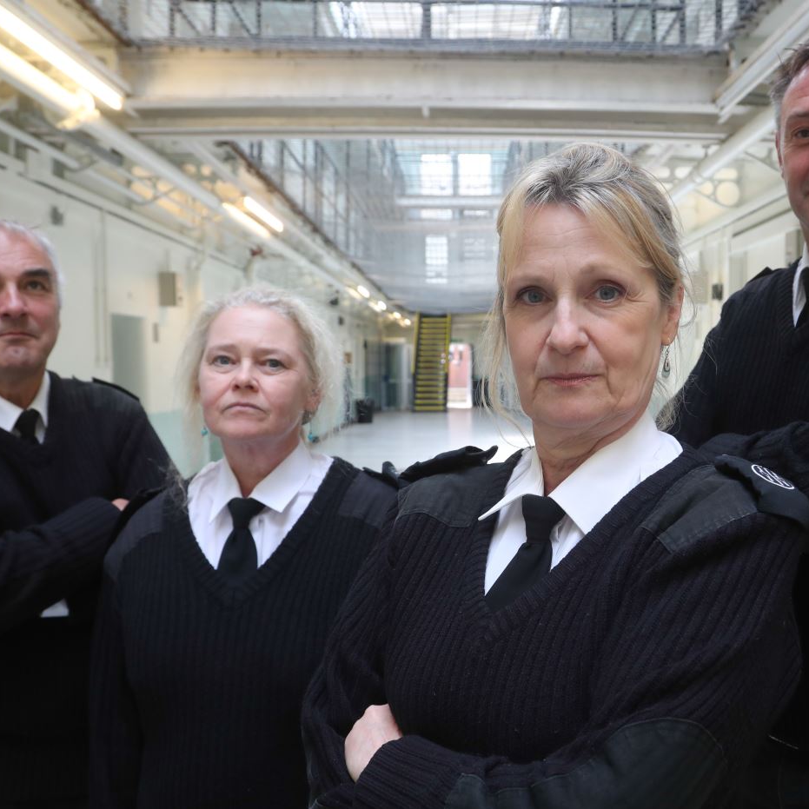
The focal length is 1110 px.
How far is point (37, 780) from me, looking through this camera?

Approximately 6.0 feet

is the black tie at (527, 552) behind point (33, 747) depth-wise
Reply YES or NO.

NO

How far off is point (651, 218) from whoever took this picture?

Approximately 4.2 feet

